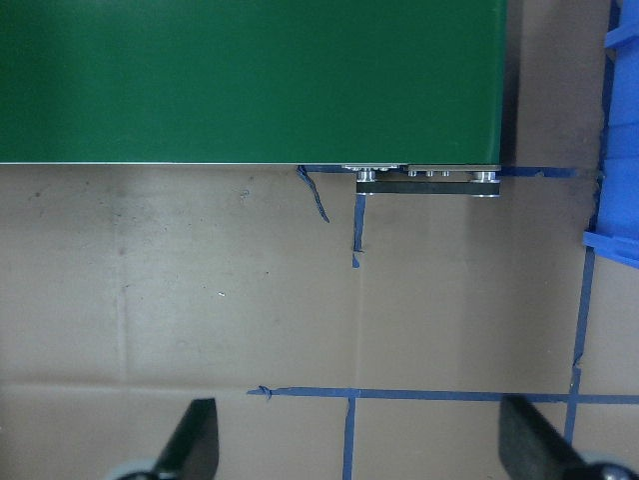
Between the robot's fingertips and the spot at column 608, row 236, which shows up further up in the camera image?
the spot at column 608, row 236
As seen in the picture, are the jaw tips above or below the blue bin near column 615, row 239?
below
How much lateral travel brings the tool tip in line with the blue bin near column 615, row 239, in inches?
9.8 in right
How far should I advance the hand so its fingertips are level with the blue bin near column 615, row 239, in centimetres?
~26.0 cm
